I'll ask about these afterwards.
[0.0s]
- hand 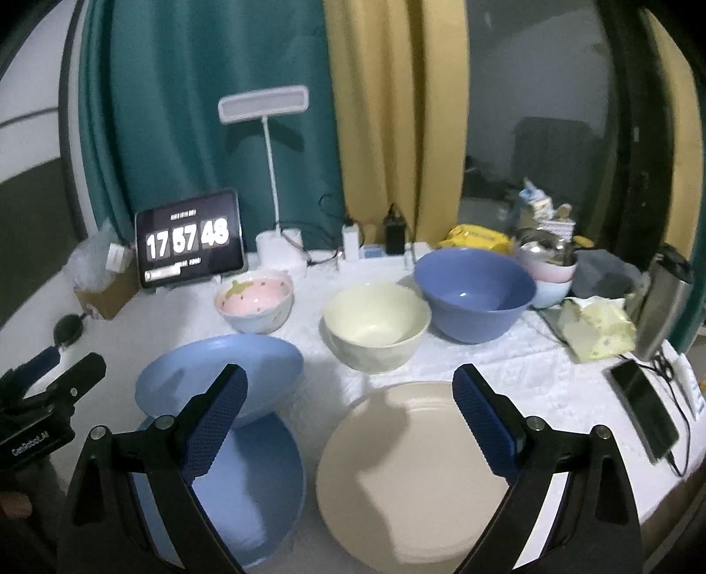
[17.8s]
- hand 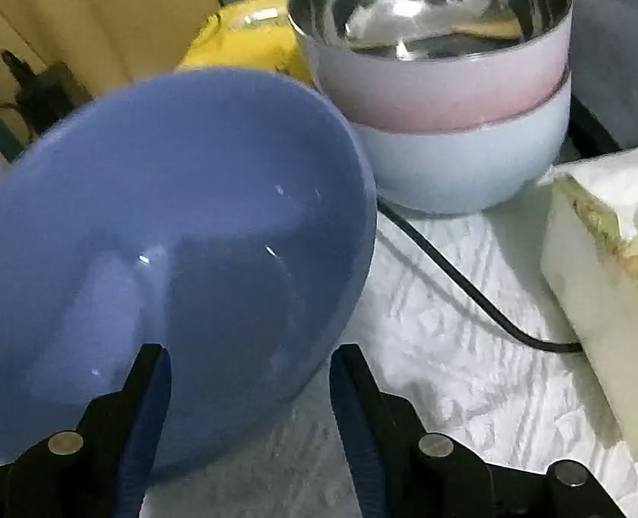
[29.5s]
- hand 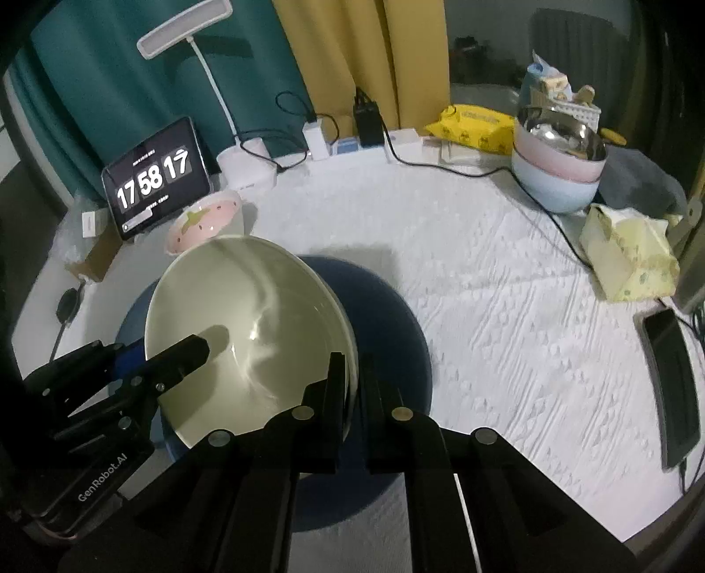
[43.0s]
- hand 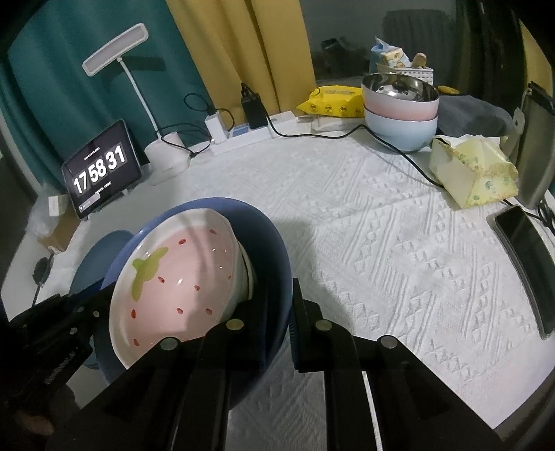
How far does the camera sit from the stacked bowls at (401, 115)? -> 200 mm.
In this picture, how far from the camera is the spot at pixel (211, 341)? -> 67 mm.
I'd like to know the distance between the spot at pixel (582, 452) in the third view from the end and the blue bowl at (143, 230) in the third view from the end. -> 201 mm.
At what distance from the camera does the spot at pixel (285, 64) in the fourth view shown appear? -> 326 mm.
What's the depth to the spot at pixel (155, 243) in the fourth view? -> 155 mm.
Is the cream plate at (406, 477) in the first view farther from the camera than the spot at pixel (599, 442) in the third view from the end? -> Yes.
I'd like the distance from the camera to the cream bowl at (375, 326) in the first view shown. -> 354 mm.
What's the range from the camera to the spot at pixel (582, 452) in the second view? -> 130 mm.
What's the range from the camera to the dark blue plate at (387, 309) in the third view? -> 142 mm.
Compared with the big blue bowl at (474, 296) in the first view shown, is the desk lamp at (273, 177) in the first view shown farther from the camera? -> Yes.
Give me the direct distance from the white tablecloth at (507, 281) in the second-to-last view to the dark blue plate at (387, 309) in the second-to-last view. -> 145 mm.
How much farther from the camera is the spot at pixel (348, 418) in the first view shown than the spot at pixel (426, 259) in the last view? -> 63 mm.
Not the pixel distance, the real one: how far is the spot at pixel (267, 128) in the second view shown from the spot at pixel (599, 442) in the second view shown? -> 169 mm.
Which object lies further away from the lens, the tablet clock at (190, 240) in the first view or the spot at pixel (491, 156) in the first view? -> The spot at pixel (491, 156) in the first view.
